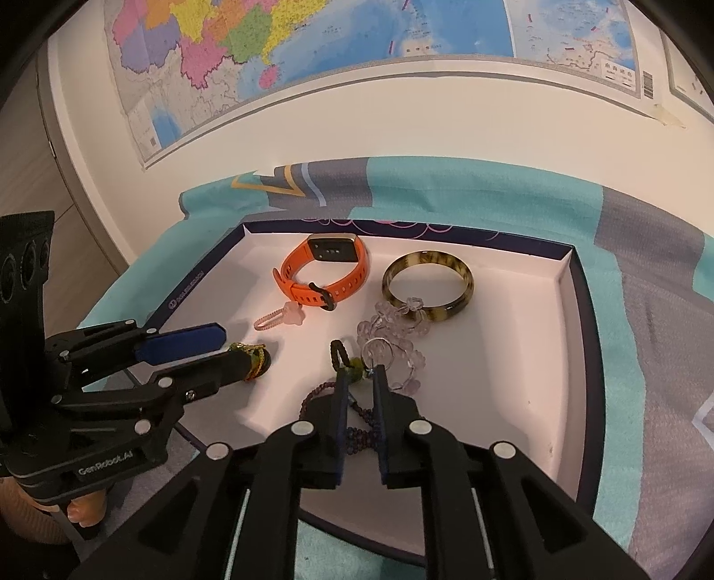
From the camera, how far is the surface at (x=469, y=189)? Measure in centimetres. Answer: approximately 23.7 centimetres
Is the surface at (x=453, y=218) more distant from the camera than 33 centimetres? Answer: no
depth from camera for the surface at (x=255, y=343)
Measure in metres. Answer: approximately 0.179 metres
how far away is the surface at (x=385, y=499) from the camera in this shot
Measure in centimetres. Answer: approximately 10.0 centimetres
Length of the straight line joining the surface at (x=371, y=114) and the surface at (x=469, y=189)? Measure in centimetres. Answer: approximately 13.2 centimetres
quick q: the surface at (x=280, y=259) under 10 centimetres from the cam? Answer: no
